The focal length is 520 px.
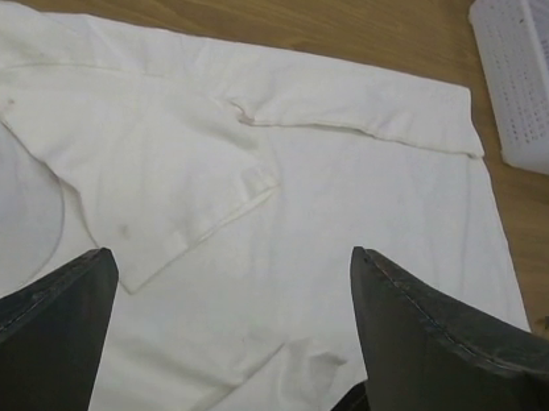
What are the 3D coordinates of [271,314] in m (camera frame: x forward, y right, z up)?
(0.452, -0.003, -0.095)

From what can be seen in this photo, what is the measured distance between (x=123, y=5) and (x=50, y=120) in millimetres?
142

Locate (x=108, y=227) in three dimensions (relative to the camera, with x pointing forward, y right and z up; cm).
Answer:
(38.8, -12.6, -1.7)

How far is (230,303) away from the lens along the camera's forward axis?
432 millimetres

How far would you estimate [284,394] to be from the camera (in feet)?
1.429

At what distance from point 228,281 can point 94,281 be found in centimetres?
31.0

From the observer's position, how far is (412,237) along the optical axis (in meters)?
0.589

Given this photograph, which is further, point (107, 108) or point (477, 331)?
point (107, 108)

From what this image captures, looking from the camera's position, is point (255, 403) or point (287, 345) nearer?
point (255, 403)

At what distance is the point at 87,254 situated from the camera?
134 millimetres

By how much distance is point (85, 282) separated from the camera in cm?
12.3

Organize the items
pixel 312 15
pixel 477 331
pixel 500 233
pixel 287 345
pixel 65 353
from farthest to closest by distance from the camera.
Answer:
pixel 500 233 > pixel 312 15 > pixel 287 345 > pixel 65 353 > pixel 477 331

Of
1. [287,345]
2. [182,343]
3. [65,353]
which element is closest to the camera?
[65,353]

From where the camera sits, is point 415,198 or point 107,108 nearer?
point 107,108

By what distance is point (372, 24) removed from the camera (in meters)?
0.671

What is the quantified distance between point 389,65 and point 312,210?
263 millimetres

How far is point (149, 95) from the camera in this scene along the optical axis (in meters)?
0.434

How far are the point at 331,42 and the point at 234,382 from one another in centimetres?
40.2

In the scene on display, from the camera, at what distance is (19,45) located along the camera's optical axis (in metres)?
0.368

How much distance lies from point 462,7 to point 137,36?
1.960 feet

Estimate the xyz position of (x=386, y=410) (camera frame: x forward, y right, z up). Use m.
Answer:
(0.118, 0.025, -0.046)

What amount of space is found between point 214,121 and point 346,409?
267 millimetres

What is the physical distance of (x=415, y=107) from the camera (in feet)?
2.166
